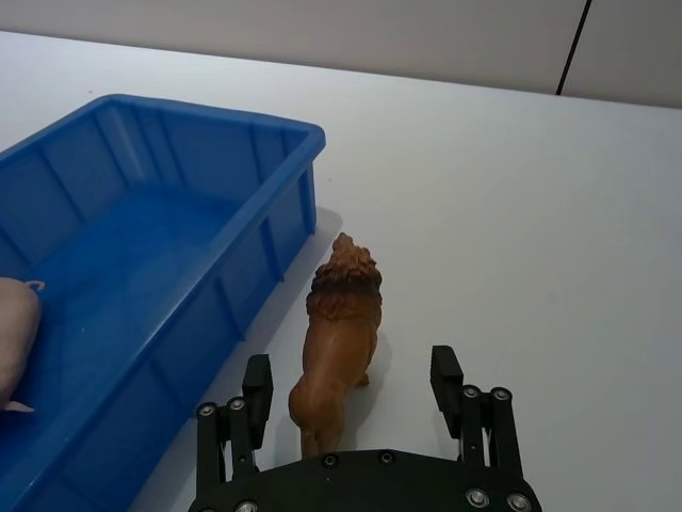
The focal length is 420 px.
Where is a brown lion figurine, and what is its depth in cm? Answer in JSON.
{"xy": [344, 299], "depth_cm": 17.5}
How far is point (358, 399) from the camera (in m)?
0.207
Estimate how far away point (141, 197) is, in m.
0.322
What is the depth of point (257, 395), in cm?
15.3
